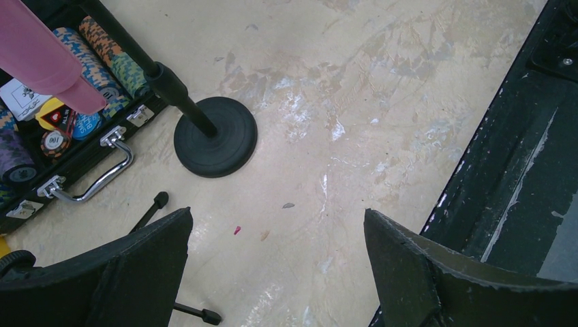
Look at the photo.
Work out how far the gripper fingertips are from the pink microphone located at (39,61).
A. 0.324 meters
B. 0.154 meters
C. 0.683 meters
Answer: B
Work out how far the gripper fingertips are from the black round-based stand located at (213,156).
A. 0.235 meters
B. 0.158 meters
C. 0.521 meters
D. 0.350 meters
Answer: A
